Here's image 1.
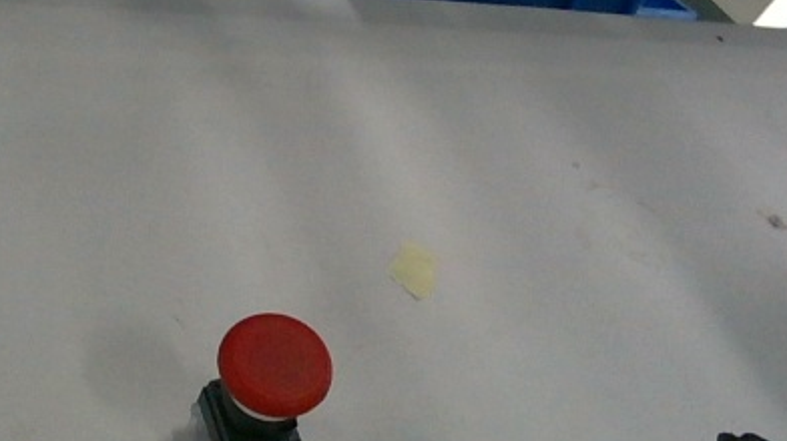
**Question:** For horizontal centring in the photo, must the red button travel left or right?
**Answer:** right

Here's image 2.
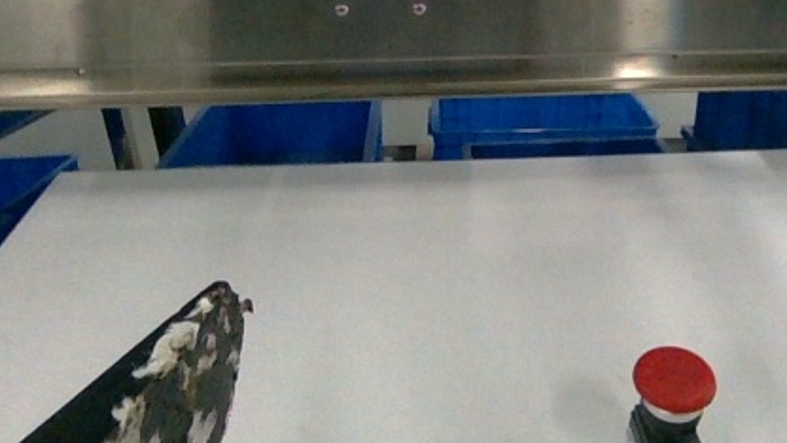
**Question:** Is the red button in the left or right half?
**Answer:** right

